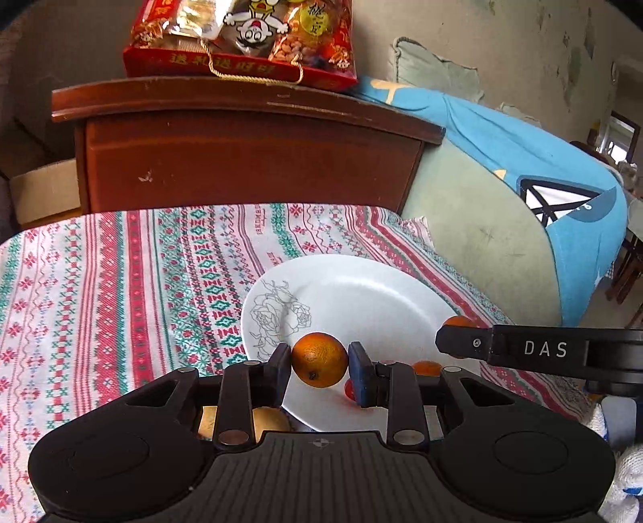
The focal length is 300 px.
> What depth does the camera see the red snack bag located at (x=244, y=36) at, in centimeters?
33.7
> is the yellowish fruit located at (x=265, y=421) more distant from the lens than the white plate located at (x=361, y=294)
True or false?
false
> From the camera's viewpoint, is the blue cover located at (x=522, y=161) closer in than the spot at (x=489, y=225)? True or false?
true
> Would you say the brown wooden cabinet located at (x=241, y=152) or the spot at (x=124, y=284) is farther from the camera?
brown wooden cabinet located at (x=241, y=152)
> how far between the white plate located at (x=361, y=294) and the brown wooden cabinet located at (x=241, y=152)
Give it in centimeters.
18.8
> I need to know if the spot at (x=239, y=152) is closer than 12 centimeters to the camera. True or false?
false
